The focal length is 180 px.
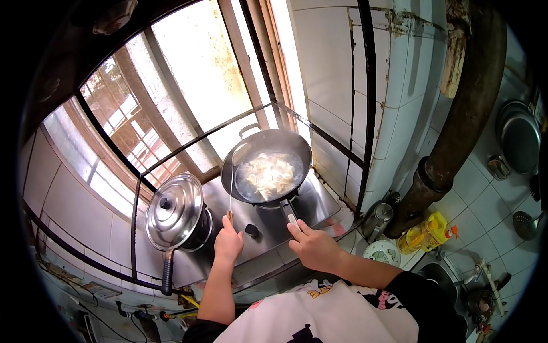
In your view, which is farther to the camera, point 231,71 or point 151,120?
point 231,71

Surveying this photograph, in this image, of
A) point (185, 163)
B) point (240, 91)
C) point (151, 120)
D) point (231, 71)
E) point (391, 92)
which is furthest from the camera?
point (185, 163)

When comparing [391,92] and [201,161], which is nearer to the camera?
[391,92]

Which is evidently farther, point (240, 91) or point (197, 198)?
point (240, 91)

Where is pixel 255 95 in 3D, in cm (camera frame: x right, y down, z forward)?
(-14.1, -34.3, 73.8)

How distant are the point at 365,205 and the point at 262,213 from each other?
40.5cm

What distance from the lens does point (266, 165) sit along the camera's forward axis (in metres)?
0.675

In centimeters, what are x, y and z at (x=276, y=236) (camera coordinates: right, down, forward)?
(-4.1, 26.6, 69.0)

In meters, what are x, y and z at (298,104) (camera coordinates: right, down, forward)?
(0.059, -0.335, 0.838)

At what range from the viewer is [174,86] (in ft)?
1.631

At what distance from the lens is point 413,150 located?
54.1 centimetres

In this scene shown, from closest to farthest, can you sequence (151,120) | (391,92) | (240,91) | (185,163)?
(391,92)
(151,120)
(240,91)
(185,163)

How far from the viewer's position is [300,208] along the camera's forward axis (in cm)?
65.3

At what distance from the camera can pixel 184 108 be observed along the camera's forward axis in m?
0.588

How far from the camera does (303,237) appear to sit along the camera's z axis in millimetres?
358

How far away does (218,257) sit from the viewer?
0.383 meters

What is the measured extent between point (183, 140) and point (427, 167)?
3.012 ft

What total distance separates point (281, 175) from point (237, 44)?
1.809 feet

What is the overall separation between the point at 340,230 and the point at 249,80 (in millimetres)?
717

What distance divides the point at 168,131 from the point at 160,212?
13.26 inches

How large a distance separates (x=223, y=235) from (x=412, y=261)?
2.689 ft

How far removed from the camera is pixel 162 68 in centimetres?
41.6

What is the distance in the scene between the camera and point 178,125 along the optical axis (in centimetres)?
62.4
